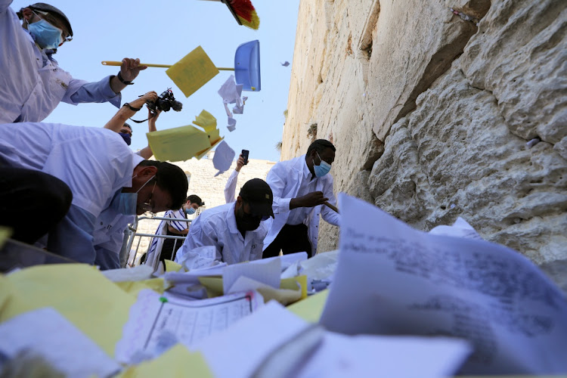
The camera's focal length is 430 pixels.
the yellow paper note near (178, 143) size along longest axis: 0.6 feet
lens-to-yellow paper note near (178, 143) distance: 4.6 feet
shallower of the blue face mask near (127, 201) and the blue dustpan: the blue face mask
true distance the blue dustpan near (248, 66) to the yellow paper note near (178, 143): 3.3 feet
